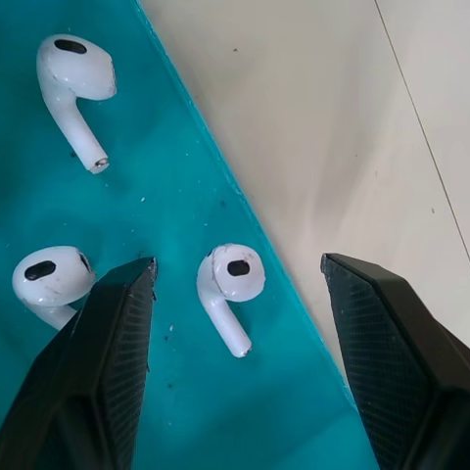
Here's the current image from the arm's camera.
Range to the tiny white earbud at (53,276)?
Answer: Looks like 100 mm.
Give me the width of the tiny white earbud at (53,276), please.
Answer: Approximately 17 mm.
